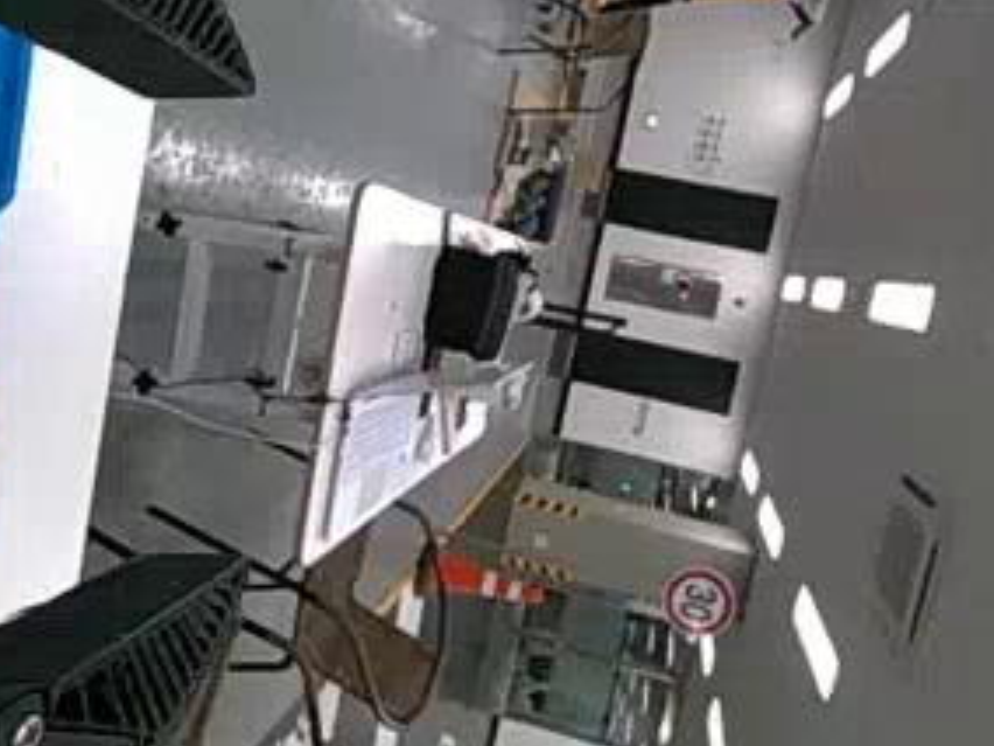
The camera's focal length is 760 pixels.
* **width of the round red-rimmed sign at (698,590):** 44.0 centimetres
